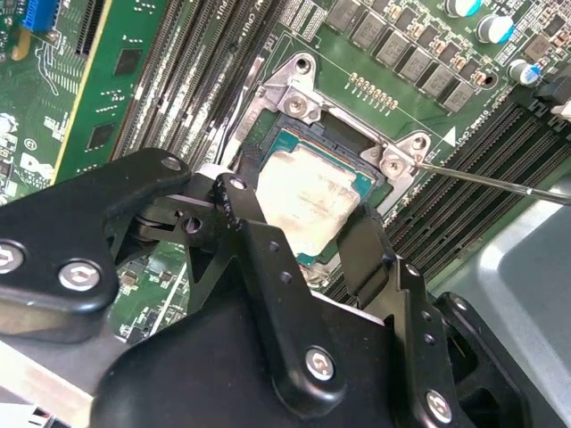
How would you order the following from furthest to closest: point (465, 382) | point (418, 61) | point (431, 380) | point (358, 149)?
point (358, 149) → point (418, 61) → point (465, 382) → point (431, 380)

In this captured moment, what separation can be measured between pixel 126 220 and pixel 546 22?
148 mm

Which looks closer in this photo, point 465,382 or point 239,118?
point 465,382

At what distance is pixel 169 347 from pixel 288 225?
0.318ft

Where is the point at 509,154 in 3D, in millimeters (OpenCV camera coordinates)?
(92, -23, 142)

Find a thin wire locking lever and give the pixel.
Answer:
(491, 183)

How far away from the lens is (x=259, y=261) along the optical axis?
0.079m

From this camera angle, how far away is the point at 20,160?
0.505ft

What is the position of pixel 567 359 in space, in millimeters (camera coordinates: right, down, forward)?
(97, 51, 120)

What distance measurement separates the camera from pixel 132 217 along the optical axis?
0.086 metres

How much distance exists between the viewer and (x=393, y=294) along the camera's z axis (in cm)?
10.3

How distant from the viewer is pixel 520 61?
12.5 cm

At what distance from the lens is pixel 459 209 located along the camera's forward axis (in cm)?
15.9

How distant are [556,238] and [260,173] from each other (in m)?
0.125

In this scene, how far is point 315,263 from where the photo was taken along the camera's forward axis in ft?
0.575

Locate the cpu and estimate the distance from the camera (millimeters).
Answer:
(308, 191), 144 millimeters

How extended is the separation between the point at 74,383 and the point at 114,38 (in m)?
0.093

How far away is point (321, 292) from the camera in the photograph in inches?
7.42

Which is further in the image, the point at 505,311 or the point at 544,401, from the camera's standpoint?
the point at 505,311
